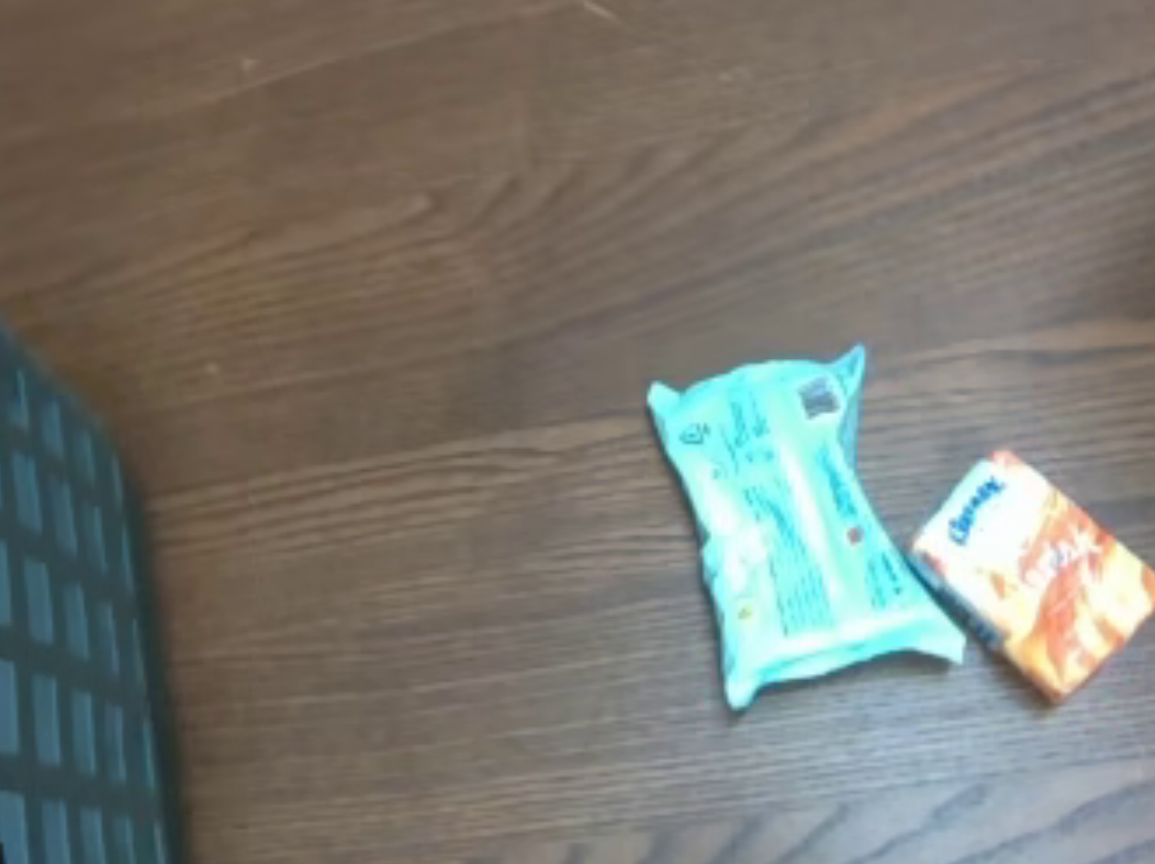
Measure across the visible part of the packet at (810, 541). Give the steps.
Physical size ≈ 11.8 cm
Edge pixels: (764, 364), (843, 665)
Size in the image = √((843 − 764)² + (665 − 364)²) = 311 px
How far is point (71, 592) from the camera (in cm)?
35.8
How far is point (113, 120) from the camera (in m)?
0.553
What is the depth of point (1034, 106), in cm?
47.6
